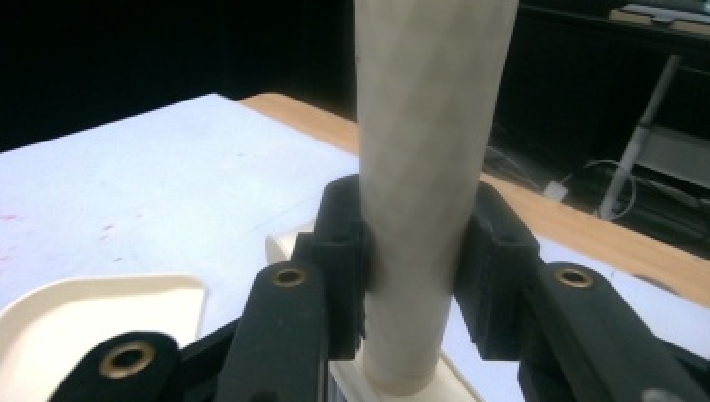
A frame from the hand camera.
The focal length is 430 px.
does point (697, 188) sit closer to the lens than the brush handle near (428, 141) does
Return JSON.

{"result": false}

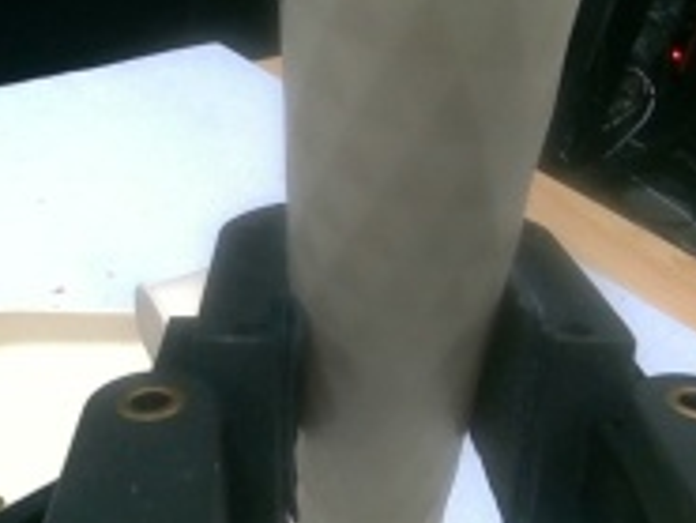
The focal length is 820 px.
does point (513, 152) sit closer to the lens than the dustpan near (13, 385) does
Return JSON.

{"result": true}

